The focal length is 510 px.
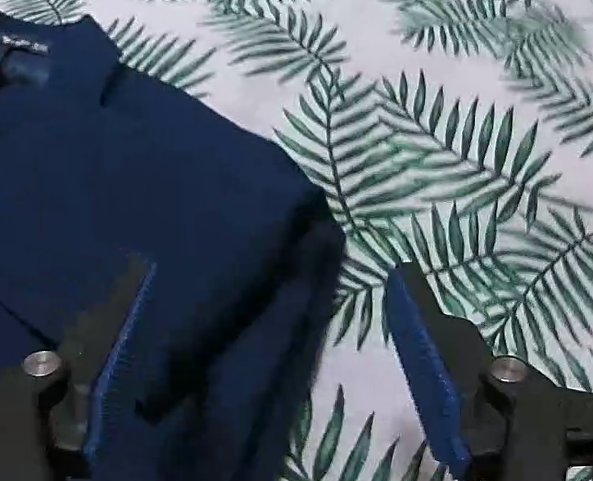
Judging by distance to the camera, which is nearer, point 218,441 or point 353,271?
point 218,441

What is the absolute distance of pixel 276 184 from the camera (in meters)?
0.197

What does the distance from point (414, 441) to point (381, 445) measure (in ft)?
0.041

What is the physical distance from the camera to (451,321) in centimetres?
9.7

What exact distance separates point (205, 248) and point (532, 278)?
0.150 metres

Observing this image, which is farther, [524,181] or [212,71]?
[212,71]

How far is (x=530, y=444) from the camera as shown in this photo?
0.211 feet

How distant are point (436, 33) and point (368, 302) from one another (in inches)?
7.97

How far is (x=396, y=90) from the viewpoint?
0.285 m

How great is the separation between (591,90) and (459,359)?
28.5 centimetres

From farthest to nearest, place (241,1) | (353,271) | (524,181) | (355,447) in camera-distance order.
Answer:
(241,1) > (524,181) > (353,271) > (355,447)

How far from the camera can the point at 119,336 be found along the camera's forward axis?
0.089m

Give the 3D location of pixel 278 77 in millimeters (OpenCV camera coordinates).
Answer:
(-10, -96, 287)

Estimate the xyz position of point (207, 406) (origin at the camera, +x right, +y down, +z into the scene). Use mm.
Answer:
(-28, 54, 155)

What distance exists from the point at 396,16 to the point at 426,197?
0.151 meters

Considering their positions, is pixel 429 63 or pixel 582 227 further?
pixel 429 63

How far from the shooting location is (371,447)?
0.575ft

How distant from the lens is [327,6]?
0.323 m

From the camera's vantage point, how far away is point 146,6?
12.79 inches

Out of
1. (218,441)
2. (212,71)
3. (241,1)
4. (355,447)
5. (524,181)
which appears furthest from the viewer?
(241,1)

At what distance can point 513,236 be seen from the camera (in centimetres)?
23.2

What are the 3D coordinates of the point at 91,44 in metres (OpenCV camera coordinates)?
(-0.121, -0.112, 0.262)

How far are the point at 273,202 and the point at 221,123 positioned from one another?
0.070 m
